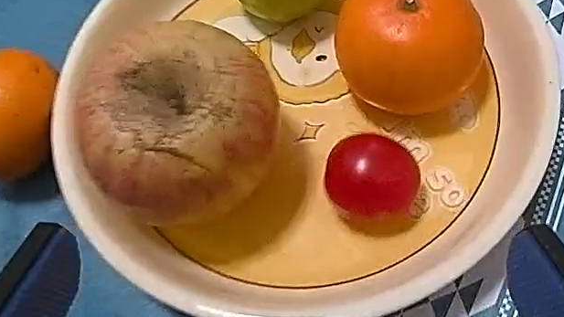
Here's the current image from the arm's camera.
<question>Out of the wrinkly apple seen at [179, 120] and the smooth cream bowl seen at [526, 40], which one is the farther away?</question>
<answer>smooth cream bowl</answer>
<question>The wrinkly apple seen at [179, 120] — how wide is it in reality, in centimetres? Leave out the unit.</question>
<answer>6.7</answer>
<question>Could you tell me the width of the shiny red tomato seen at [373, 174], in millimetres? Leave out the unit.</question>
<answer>33</answer>
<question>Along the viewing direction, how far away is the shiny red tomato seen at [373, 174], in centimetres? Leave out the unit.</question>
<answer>18.5</answer>
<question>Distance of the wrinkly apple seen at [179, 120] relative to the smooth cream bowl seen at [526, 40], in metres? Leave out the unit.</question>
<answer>0.135</answer>
